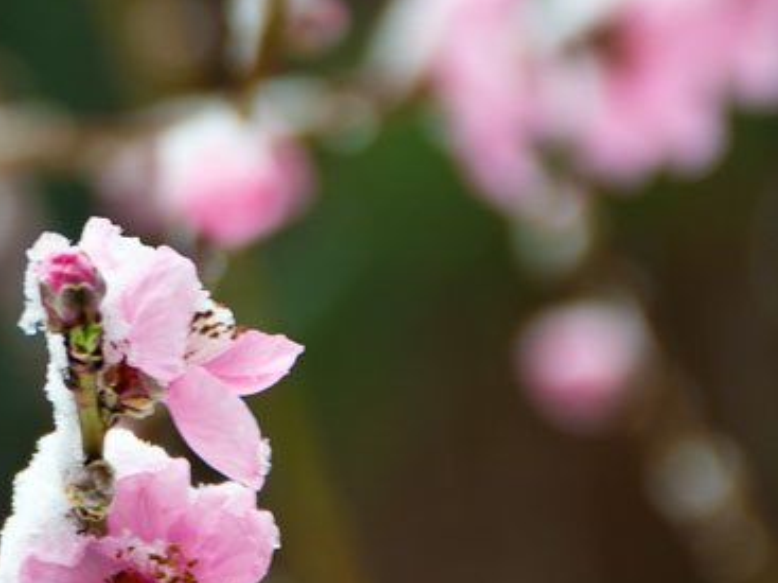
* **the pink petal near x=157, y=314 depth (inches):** 13.4
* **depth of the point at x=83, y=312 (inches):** 13.1
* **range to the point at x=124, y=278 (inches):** 13.5
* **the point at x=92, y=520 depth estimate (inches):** 13.9
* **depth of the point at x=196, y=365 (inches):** 13.8
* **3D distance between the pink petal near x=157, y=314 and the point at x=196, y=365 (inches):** 0.4
